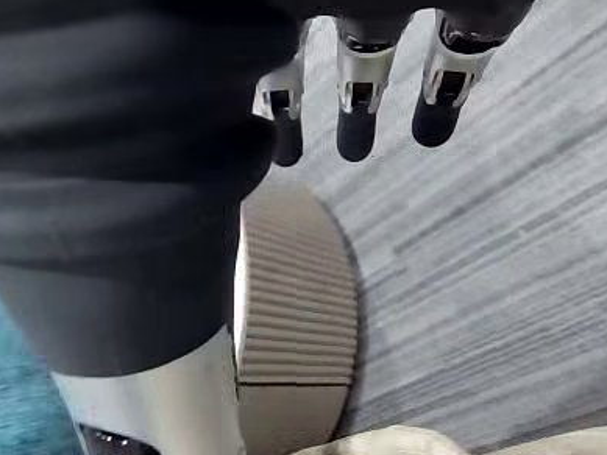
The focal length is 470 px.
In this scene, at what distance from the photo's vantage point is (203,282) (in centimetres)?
6.6

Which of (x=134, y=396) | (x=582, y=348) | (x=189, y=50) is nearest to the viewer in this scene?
(x=189, y=50)

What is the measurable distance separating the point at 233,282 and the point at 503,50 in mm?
697

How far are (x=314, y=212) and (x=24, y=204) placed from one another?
69.7cm

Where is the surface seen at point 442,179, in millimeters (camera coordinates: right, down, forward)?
(189, -64, 656)

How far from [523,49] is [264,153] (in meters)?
0.689

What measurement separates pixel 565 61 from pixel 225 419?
668 millimetres

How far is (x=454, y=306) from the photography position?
59.6cm

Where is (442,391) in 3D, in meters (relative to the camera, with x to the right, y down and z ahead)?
(0.169, 0.202, 0.575)

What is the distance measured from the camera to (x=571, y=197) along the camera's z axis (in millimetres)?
558

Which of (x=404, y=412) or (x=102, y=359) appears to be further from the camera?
(x=404, y=412)

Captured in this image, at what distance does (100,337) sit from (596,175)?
0.610 m

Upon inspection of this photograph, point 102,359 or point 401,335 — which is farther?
point 401,335

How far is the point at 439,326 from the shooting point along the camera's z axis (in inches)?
23.56

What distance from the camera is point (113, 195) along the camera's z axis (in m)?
0.053

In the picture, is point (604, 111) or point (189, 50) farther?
point (604, 111)

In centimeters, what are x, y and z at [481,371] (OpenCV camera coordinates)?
(21.0, 17.1, 56.0)

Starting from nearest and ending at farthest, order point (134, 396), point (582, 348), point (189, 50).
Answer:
point (189, 50) → point (134, 396) → point (582, 348)

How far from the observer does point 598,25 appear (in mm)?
596

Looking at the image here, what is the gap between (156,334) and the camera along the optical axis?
6.5 cm

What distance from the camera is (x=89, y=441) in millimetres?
74

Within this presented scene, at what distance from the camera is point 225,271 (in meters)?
0.070

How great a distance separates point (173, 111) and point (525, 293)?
1.908 ft
